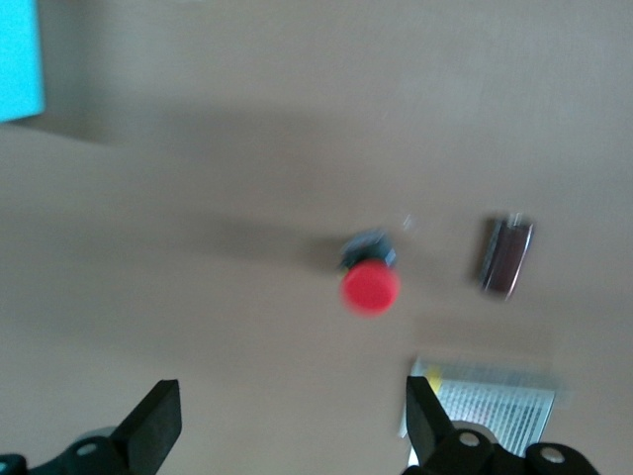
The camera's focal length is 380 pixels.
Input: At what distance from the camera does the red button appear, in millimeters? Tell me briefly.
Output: Roughly 268 millimetres.
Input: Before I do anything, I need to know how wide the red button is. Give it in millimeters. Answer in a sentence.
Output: It measures about 40 millimetres.
